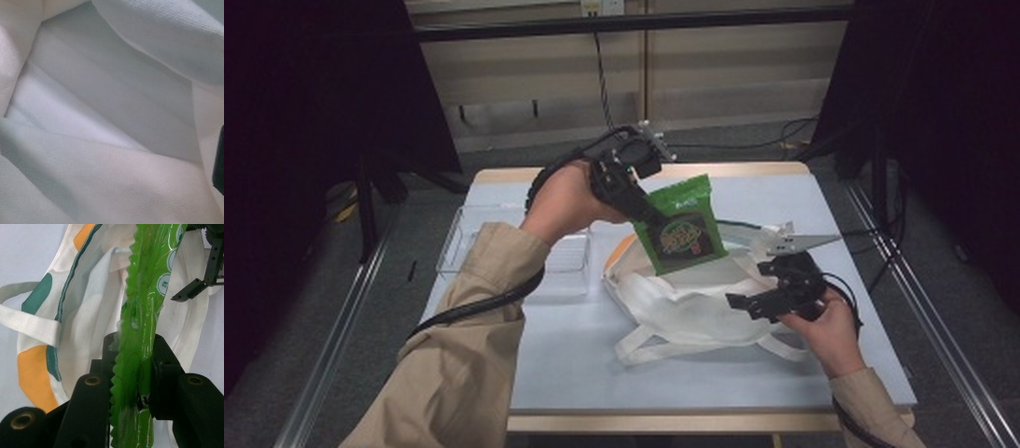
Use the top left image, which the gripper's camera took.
the cloth bag at pixel x=104, y=132 camera depth (cm): 16.8
camera range to pixel x=202, y=159 (cm): 15.3
sensor-to-pixel x=50, y=123 distance (cm): 16.9
